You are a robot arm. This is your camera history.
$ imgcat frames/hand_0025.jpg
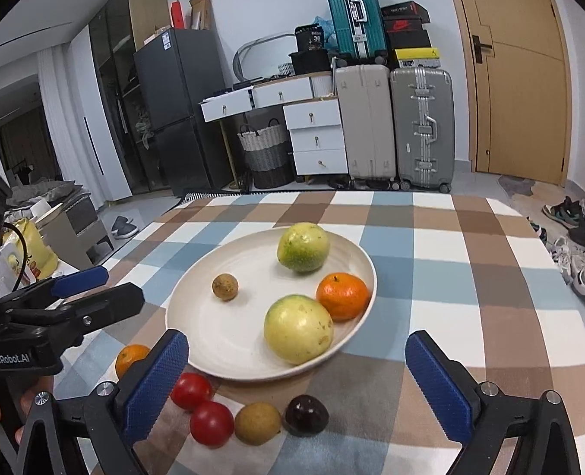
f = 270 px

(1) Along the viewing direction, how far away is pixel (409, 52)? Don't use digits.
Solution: One hundred twenty centimetres.
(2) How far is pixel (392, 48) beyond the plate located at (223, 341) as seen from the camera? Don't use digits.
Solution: One hundred two centimetres.
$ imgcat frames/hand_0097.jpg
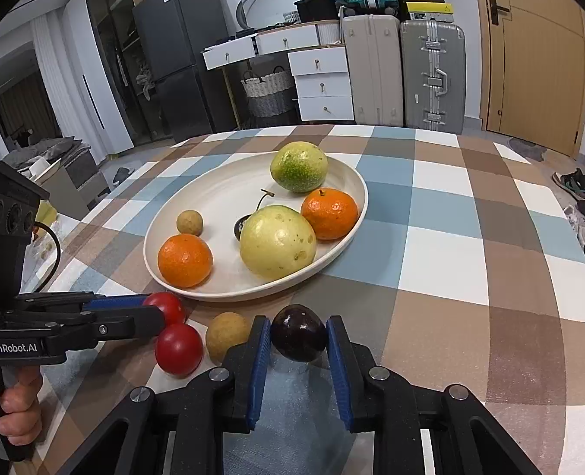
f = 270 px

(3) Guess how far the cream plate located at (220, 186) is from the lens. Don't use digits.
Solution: Thirty centimetres.
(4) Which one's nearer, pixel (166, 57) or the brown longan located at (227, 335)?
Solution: The brown longan located at (227, 335).
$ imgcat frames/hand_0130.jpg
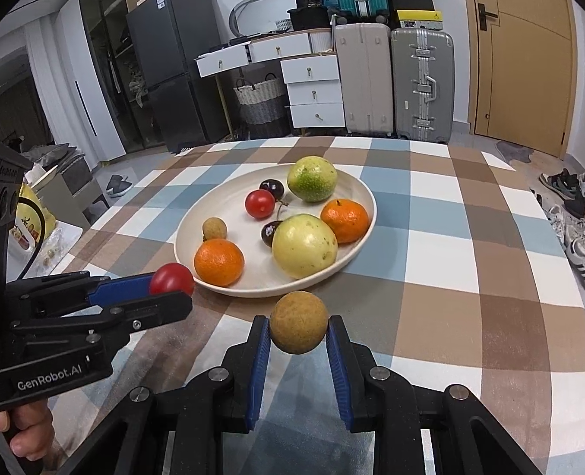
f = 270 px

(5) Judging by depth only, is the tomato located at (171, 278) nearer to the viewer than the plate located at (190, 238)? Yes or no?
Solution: Yes.
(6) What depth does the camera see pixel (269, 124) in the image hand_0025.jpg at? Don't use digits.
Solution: One hundred ninety-nine centimetres.
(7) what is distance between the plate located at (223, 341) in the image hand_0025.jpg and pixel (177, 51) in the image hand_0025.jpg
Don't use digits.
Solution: Two hundred twenty-two centimetres.
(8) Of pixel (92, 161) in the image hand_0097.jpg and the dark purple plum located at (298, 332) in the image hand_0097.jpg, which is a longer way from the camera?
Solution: Pixel (92, 161) in the image hand_0097.jpg.
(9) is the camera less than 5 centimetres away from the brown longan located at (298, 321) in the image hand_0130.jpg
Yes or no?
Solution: No.
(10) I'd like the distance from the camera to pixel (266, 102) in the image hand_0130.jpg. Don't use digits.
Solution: One hundred seventy-five centimetres.
